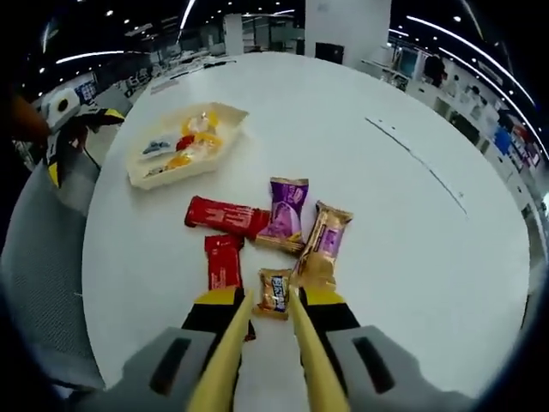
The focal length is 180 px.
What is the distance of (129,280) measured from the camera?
5.47 inches

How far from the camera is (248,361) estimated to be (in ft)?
0.337

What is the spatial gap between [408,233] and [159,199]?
305 mm

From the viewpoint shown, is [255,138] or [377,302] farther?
[255,138]

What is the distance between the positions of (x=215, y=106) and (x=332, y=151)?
231 millimetres

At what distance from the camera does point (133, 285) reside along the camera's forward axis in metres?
0.136

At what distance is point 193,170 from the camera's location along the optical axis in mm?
199

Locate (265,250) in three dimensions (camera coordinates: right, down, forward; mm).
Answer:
(-6, 38, 159)

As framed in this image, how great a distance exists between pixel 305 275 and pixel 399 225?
0.420 ft

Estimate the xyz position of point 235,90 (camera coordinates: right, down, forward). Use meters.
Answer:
(-0.103, -0.333, 0.427)

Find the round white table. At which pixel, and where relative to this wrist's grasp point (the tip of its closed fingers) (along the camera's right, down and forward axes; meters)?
(403, 223), offset (0.142, -0.037, 0.042)

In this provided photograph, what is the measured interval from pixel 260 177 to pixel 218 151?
0.243 ft

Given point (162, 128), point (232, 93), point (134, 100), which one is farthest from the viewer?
point (134, 100)

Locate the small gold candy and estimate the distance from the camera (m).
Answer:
(274, 290), 0.129 m

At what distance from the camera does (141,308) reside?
0.123 m

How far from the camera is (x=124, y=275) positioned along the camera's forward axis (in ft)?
0.464

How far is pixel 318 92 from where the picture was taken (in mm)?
409

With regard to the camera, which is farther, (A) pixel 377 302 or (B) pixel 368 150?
(B) pixel 368 150

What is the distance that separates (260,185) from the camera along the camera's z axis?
0.679ft
